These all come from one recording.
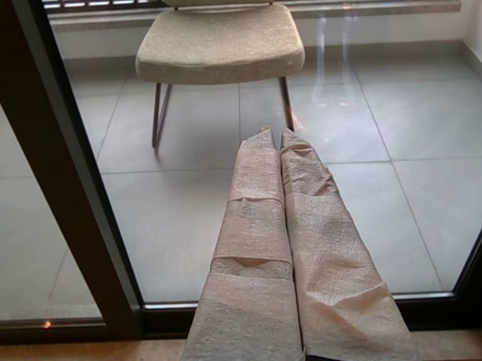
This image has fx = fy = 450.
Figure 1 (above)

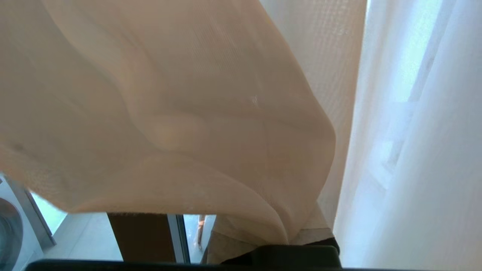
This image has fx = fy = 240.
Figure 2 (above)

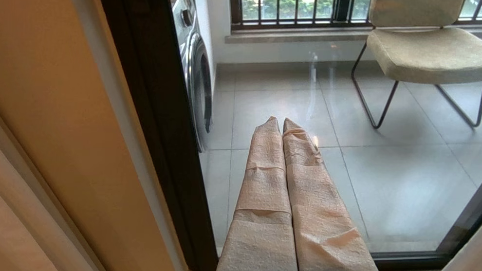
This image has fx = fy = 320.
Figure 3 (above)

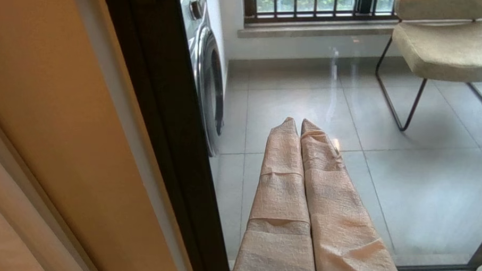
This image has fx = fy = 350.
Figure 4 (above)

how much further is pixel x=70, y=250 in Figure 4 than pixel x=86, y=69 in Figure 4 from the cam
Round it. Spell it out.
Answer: Seven inches.
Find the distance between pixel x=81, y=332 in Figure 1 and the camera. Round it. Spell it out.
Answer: Forty-six inches.
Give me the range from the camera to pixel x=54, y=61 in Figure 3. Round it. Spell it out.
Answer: Twenty-one inches.
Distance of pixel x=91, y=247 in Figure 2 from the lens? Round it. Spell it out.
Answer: Fifty-three inches.
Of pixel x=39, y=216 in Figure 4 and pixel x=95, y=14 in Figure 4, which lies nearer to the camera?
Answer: Pixel x=95, y=14 in Figure 4.
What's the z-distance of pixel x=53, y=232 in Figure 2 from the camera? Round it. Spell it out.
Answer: Fifty-four inches.
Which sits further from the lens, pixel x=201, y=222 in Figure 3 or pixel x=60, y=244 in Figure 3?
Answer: Pixel x=201, y=222 in Figure 3.
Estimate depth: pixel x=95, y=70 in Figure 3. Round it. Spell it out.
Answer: Twenty-one inches.
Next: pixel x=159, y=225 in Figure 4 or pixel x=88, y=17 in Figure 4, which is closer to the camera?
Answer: Pixel x=88, y=17 in Figure 4.
